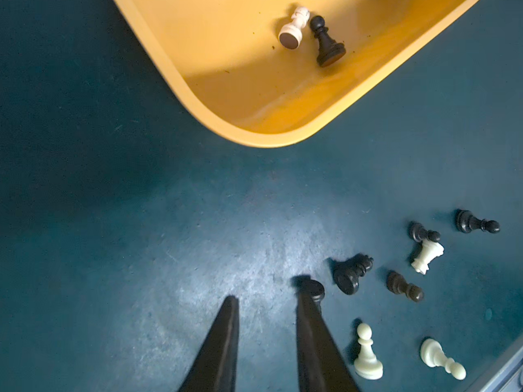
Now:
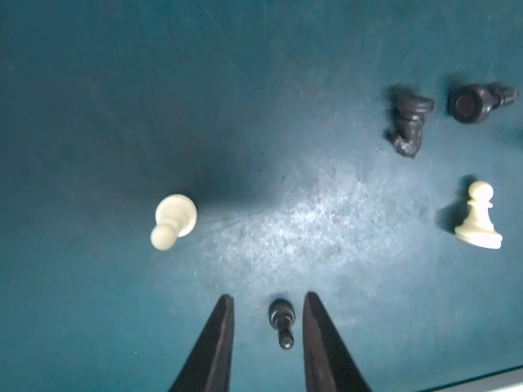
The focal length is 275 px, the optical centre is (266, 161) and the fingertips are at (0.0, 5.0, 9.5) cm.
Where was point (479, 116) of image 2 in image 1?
[353, 290]
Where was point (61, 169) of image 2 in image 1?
out of view
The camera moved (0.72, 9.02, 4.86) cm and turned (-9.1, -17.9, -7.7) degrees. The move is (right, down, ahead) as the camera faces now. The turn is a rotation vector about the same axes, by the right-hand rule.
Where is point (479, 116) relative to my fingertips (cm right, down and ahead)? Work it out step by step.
In image 1: (353, 290)
Lens distortion: small, but non-square pixels can throw off triangulation
Estimated depth ≈ 13.7 cm
Right of the camera = (x − centre x) × depth / focal length = (479 − 266) × 13.7 / 275 = 10.6 cm
Down from the camera = (y − centre y) × depth / focal length = (116 − 161) × 13.7 / 275 = -2.2 cm
From the fingertips = (right, down, depth) − fingertips = (10.6, -2.2, 13.7) − (0.0, 5.0, 9.5) = (10.6, -7.2, 4.2) cm
If I closed now, would that point be between the fingertips? no
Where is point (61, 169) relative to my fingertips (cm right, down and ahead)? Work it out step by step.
In image 1: out of view, so can't triangulate
Estimated depth ≈ 14.4 cm
Right of the camera = (x − centre x) × depth / focal length = (61 − 266) × 14.4 / 275 = -10.7 cm
Down from the camera = (y − centre y) × depth / focal length = (169 − 161) × 14.4 / 275 = 0.4 cm
From the fingertips = (right, down, depth) − fingertips = (-10.7, 0.4, 14.4) − (0.0, 5.0, 9.5) = (-10.7, -4.6, 4.9) cm
If I closed now, would that point be between the fingertips? no
